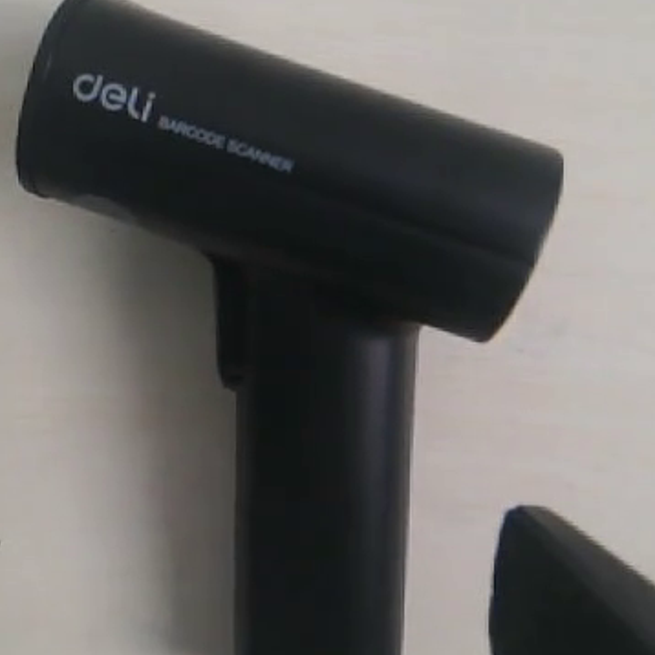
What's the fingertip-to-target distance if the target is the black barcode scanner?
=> Approximately 6.6 centimeters.
